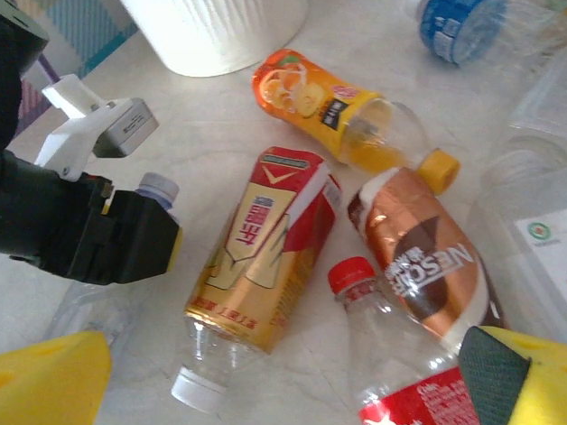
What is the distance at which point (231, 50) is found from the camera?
419 millimetres

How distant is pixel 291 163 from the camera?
9.92 inches

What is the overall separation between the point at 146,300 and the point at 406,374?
21.7cm

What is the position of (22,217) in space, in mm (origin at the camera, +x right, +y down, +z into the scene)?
(-143, 2, 190)

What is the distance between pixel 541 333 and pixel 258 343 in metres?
0.15

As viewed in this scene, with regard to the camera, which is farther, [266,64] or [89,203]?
[266,64]

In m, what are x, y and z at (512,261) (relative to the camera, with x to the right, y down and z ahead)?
(0.130, 0.028, 0.201)

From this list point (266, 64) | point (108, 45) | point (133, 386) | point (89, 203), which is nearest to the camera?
point (89, 203)

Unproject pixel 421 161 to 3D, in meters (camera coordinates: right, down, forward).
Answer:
(0.100, -0.037, 0.259)

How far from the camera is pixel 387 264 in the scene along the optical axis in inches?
8.71

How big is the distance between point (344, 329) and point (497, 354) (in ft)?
0.58

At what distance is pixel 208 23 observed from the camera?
0.39m

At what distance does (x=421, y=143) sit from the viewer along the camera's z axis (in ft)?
0.88

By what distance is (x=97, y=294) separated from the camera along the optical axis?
31.4 cm

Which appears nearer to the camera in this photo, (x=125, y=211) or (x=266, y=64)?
(x=125, y=211)

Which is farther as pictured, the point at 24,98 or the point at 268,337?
the point at 24,98

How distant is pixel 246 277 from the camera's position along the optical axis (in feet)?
0.71

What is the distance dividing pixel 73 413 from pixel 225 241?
0.16m

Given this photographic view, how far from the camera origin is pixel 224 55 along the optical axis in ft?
1.39

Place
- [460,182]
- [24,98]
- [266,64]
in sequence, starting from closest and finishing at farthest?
[460,182] → [266,64] → [24,98]

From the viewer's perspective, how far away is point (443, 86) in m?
0.35

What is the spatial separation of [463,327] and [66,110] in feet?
0.94

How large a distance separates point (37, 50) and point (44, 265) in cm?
12.1
